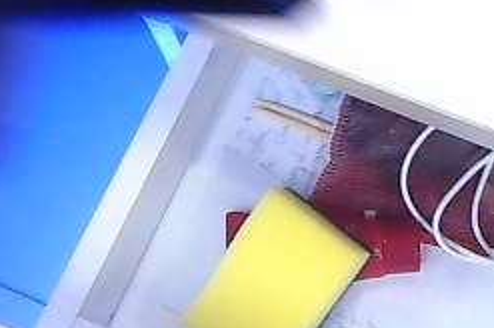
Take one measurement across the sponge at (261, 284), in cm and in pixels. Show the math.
True span ≈ 7.0 cm
Edge pixels: (223, 256), (318, 326)
Span in the image = sqrt((318 - 223)^2 + (326 - 256)^2) = 118 px
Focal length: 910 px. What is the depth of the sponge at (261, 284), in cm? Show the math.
Depth = focal length * true span / span in the image = 910 * 7.0 / 118 = 54.0 cm
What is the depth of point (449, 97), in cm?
43.7
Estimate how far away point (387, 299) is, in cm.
57.0
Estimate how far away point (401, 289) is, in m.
0.571
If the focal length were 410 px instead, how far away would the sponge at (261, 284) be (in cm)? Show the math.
Depth = focal length * true span / span in the image = 410 * 7.0 / 118 = 24.3 cm
